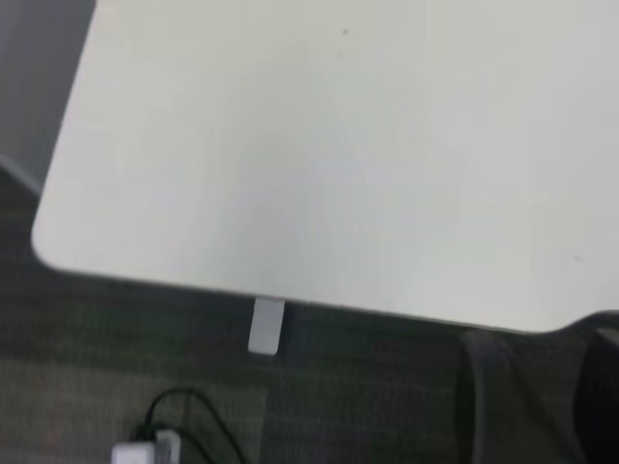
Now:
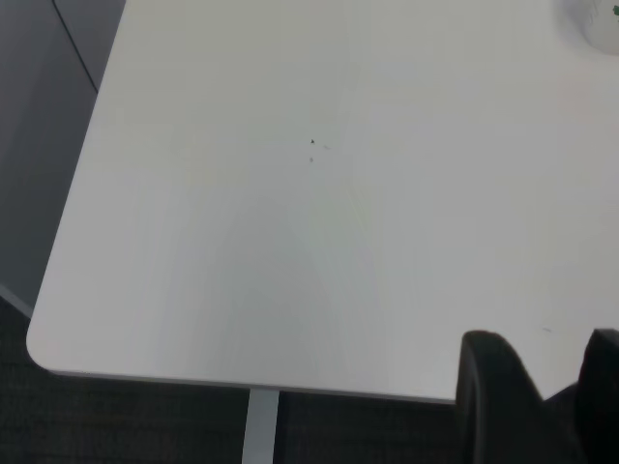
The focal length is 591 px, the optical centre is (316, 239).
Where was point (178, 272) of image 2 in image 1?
[189, 174]
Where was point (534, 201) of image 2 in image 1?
[577, 117]
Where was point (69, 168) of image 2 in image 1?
[75, 39]
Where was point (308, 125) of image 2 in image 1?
[335, 13]
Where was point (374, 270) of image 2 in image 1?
[397, 184]
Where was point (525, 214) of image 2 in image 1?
[566, 130]
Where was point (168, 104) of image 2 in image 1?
out of view
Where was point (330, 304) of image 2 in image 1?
[347, 218]
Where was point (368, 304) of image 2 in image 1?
[388, 221]
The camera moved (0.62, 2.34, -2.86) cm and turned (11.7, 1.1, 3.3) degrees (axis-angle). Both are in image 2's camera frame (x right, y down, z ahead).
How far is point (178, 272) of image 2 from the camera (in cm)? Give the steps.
In image 1: (189, 174)
Lens distortion: small
With the camera's turn undone = (189, 174) rotated by (-11.7, -1.1, -3.3) degrees = (177, 303)
Disparity in y = 303 - 272 = 31 px
Pixels from centre = 303 - 239 = 64 px
Depth = (focal length * move down - pixels from centre * move ahead) / disparity = (591 * 2.34 - 64 * (-2.86)) / 31 = (1382.94 - (-183.04)) / 31 = 1565.98 / 31 = 50.5 cm
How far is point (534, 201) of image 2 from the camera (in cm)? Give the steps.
In image 1: (577, 117)
Lens distortion: small
With the camera's turn undone = (577, 117) rotated by (-11.7, -1.1, -3.3) degrees = (554, 226)
Disparity in y = 226 - 201 = 25 px
Pixels from centre = 226 - 239 = -13 px
Depth = (focal length * move down - pixels from centre * move ahead) / disparity = (591 * 2.34 - (-13) * (-2.86)) / 25 = (1382.94 - 37.18) / 25 = 1345.76 / 25 = 53.8 cm
